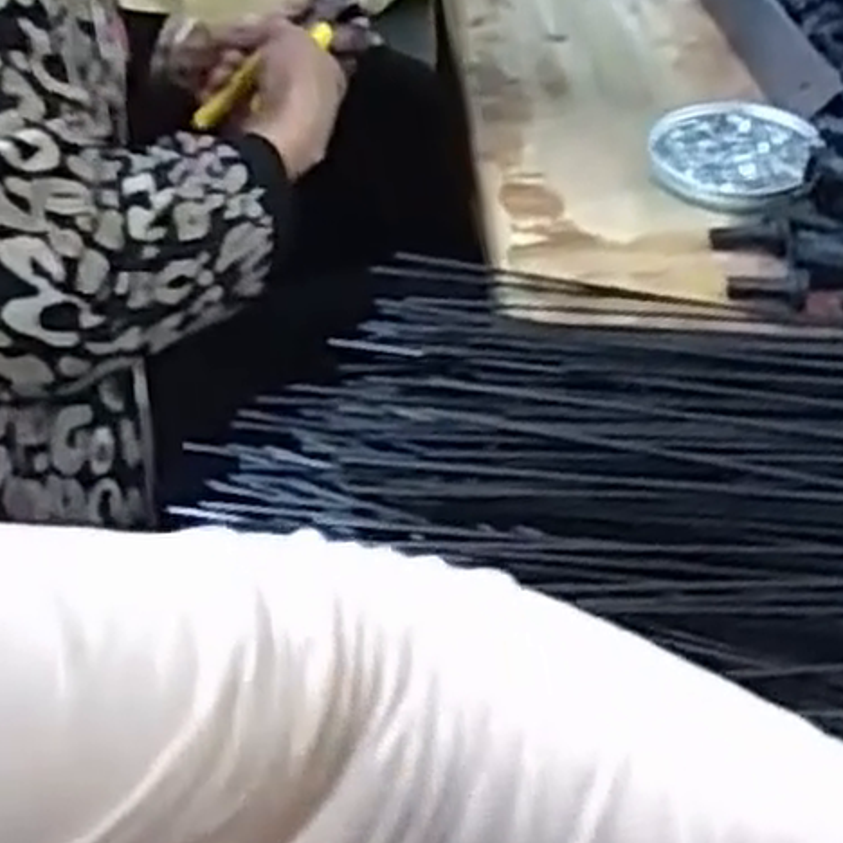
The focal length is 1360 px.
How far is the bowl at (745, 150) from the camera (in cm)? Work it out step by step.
Edges: (647, 144), (810, 165)
Physical size: about 8.8 cm
Apparent size = sqrt((810 - 647)^2 + (165 - 144)^2) = 164 px
Depth = focal length * physical size / apparent size = 1360 * 8.8 / 164 = 73.0 cm
